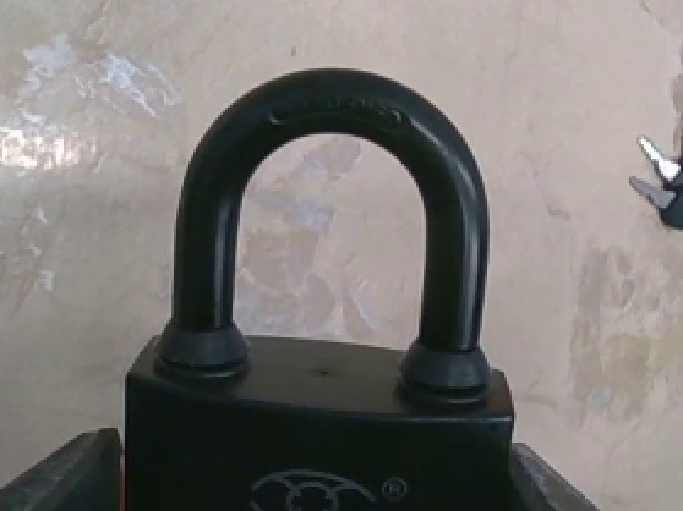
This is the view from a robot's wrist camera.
camera range to the black kaijing padlock at (312,490) (millimetres): 120
camera range to the surface at (358,108) (millimetres): 118
camera range to the surface at (654,218) (millimetres): 462
farther target (the surface at (566,42), the surface at (223,490)): surface at (566,42)
the surface at (517,353) depth estimate (millimetres): 385
the black kaijing padlock at (312,490) distance from the surface at (654,218) (millimetres): 378
3D distance between the surface at (566,42) and the surface at (343,299) (millimetres): 165
distance from the surface at (223,490) to the surface at (517,353) (millimetres): 278
